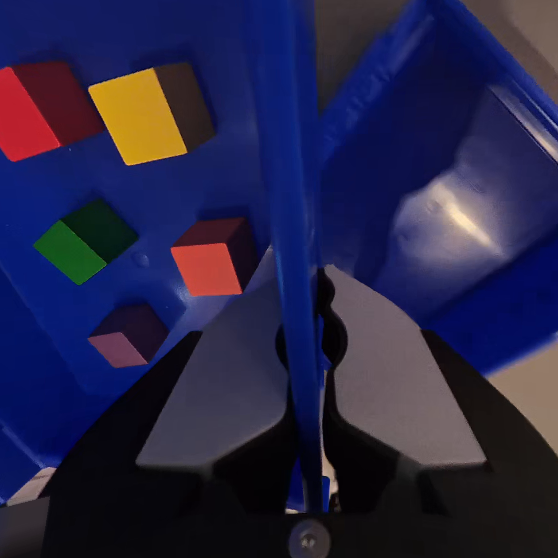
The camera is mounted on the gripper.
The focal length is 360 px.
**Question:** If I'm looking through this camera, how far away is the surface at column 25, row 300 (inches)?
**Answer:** Roughly 8.8 inches

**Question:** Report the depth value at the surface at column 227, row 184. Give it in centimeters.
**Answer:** Roughly 15.6 centimeters

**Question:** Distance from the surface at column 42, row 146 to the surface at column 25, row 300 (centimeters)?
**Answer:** Roughly 11.9 centimeters

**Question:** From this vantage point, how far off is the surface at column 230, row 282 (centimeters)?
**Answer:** Roughly 15.2 centimeters

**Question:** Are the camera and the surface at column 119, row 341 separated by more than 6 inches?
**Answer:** Yes

